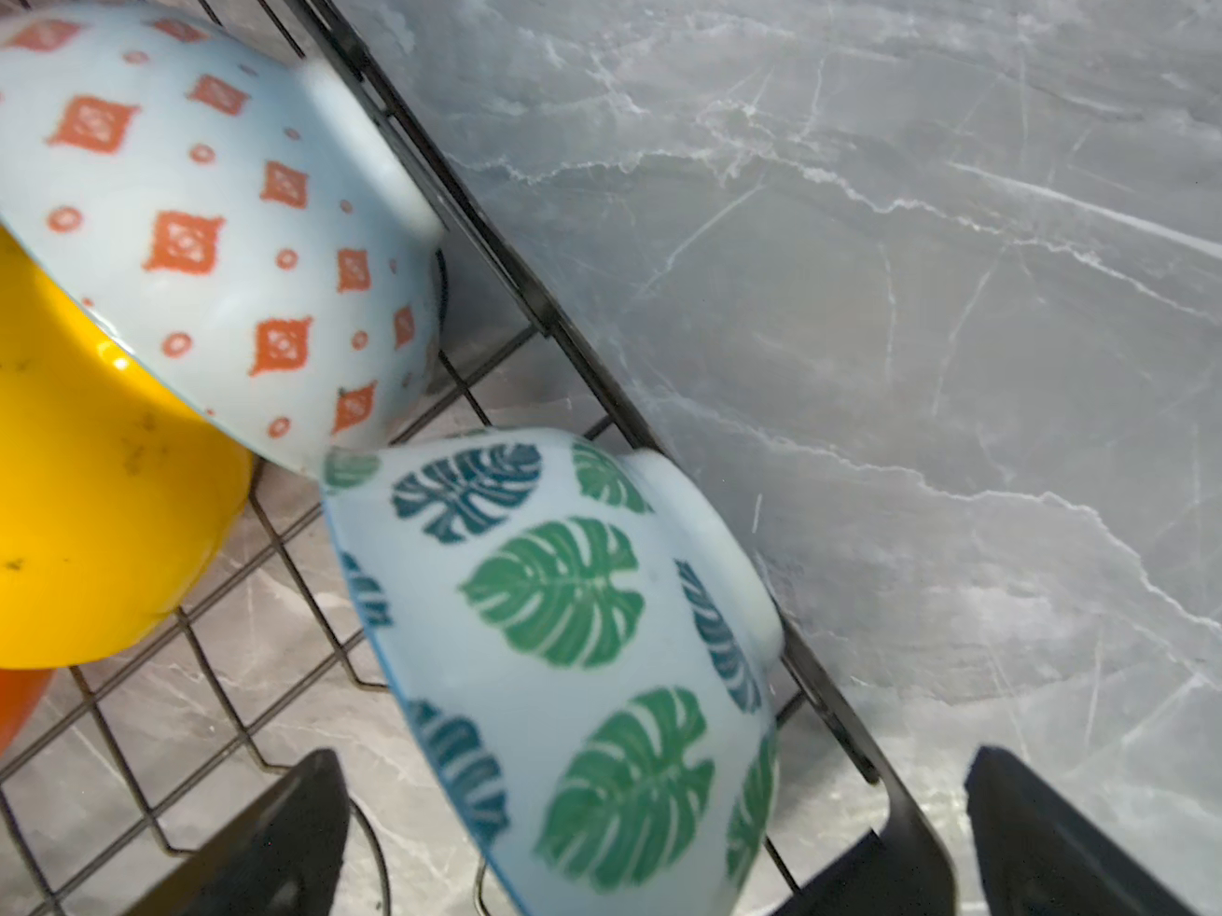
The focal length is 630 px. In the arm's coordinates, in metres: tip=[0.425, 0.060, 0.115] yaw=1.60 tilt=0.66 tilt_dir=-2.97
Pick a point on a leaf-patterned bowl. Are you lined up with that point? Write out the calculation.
Leaf-patterned bowl: at (568, 613)
Spot straight below the gripper: (662, 785)
Offset right in the picture: about -0.012 m
Offset up in the picture: about 0.024 m
Picture right, in the arm's axes = (cos(yaw), sin(yaw)) = (cos(1.60), sin(1.60)) = (-0.029, 1.000)
Picture up, in the arm's axes = (-sin(yaw), cos(yaw)) = (-1.000, -0.029)
Move = offset right * picture right + offset up * picture up = -0.012 * (-0.029, 1.000) + 0.024 * (-1.000, -0.029) = (-0.024, -0.013) m
New position = tip + move = (0.425, 0.060) + (-0.024, -0.013) = (0.401, 0.047) m
Distance to move = sqrt((-0.024)^2 + (-0.013)^2) = 0.027 m
Lined up (within 0.02 m)? 0.027 >= 0.02, so no
